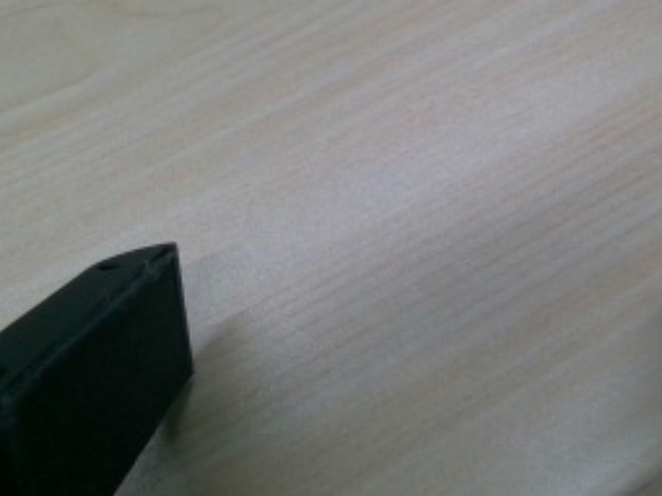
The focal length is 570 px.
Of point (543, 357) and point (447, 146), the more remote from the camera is point (447, 146).
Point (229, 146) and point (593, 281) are 78 mm apart.
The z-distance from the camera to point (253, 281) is 108 mm.
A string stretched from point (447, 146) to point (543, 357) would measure 47 mm.
